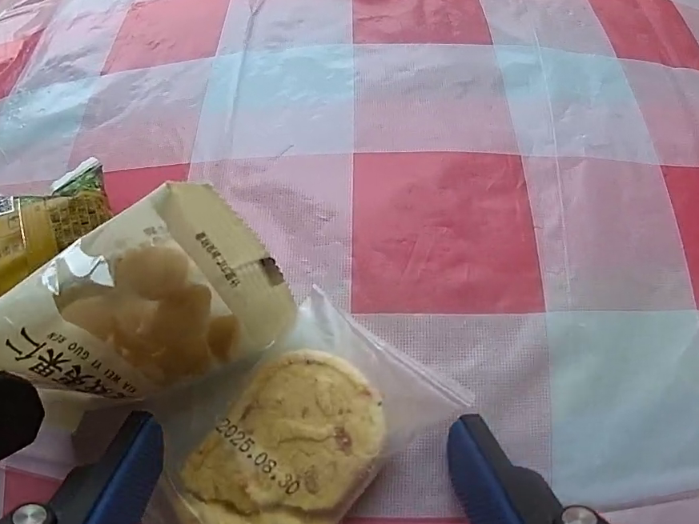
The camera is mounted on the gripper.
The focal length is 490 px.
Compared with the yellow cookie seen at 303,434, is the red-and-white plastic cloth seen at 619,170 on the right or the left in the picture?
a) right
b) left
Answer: a) right
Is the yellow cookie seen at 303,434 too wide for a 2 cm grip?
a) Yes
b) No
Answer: a) Yes
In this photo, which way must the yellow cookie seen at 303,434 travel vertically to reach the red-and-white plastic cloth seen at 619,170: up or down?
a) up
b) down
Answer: a) up
